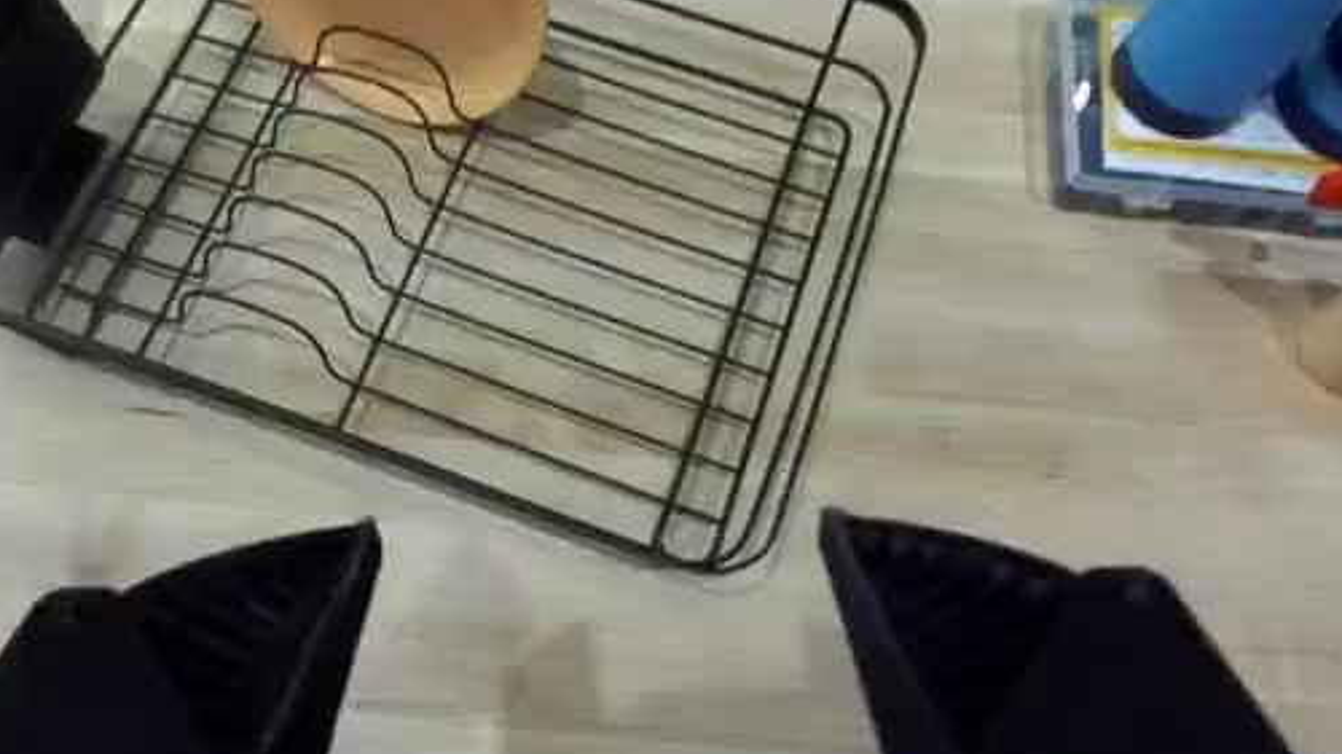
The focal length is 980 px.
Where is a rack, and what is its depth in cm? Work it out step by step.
Position in the image: (524, 299)
Opposite edges: (162, 75), (849, 304)
Apparent span = sqrt((849 - 162)^2 + (304 - 75)^2) = 724 px
Real span: about 40.4 cm
Depth = focal length * real span / apparent span = 980 * 40.4 / 724 = 54.7 cm
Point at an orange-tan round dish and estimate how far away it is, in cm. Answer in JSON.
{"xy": [355, 28], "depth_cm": 52.0}
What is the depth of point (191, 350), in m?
0.511
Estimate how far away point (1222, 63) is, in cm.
47.7
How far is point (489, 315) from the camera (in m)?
0.521
